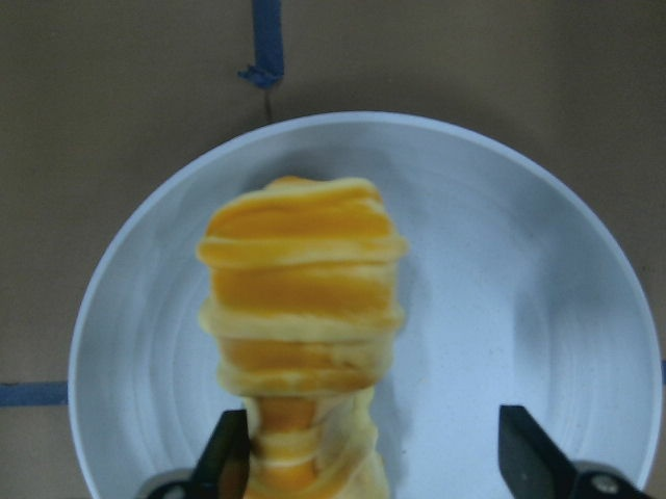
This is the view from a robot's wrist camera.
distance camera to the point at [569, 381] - 7.1 inches
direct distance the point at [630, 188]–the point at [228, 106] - 5.9 inches
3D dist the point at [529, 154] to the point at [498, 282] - 1.9 inches
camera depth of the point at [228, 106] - 7.0 inches
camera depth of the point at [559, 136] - 6.8 inches
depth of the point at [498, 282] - 7.1 inches
